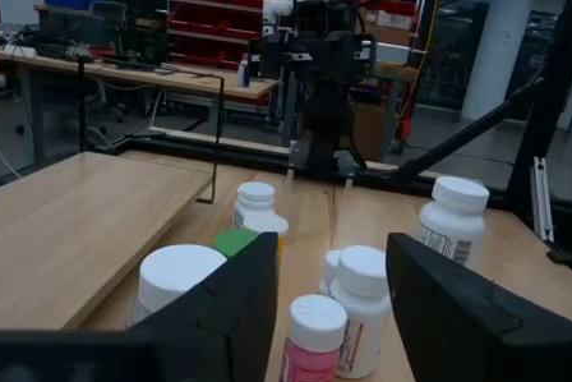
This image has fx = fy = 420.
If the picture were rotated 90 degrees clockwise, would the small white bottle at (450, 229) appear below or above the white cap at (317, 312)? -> below
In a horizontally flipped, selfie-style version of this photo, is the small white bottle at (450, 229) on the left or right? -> left
